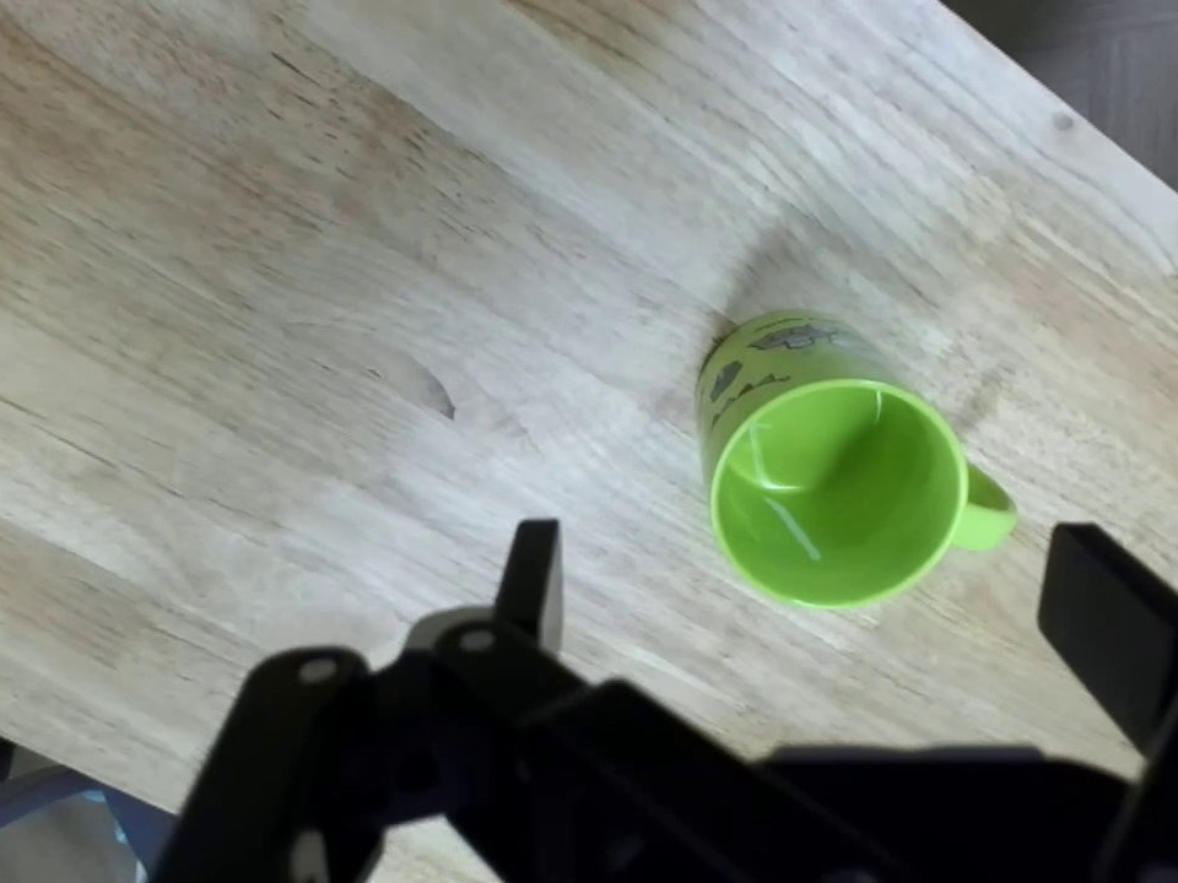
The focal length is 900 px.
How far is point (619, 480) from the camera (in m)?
0.401
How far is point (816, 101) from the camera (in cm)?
34.1
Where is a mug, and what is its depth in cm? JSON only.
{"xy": [831, 497], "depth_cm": 38.2}
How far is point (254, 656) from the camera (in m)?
0.436
